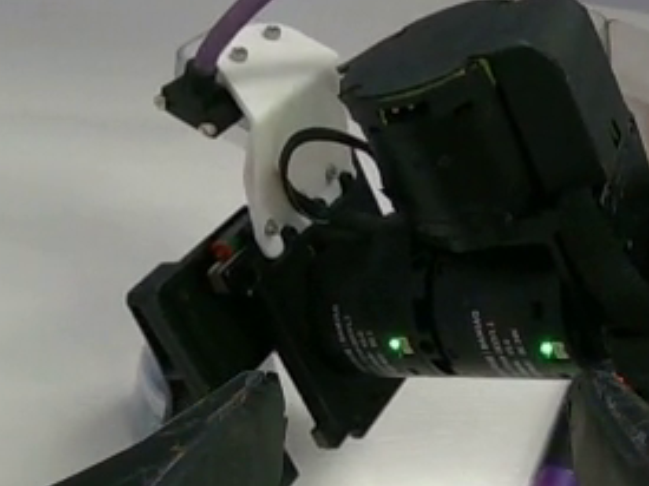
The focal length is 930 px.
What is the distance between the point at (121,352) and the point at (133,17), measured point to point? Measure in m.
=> 0.27 m
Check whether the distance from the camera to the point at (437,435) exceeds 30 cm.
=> Yes
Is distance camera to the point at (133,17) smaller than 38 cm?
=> No
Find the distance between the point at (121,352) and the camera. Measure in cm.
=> 47 cm
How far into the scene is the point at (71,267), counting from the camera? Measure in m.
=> 0.49 m
